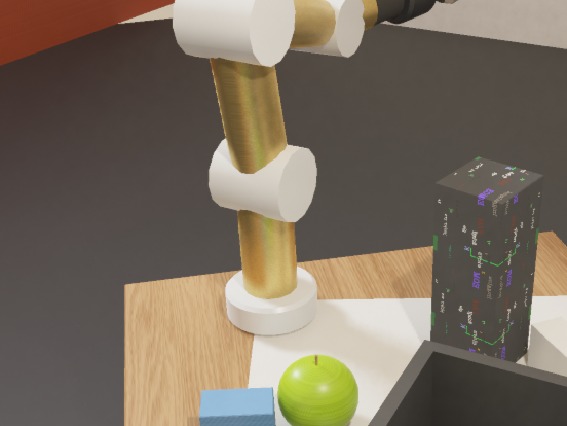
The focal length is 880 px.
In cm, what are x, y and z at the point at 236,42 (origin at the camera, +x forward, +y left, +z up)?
(76.0, 4.0, 14.6)

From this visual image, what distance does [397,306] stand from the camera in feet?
3.182

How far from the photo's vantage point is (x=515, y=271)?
31.87 inches

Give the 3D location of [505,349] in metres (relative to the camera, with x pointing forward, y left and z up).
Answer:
(0.845, -0.210, -0.129)

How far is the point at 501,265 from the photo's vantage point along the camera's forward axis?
30.94 inches

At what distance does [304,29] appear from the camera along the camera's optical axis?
0.924 meters

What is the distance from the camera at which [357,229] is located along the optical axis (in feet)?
8.899

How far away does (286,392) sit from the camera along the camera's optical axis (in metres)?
0.772

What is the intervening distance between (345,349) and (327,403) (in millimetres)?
152

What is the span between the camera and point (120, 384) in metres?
2.105

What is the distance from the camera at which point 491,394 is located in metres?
0.692

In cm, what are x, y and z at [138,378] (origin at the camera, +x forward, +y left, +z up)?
(88.0, 14.6, -16.5)

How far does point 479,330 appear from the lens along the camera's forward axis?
82.5cm
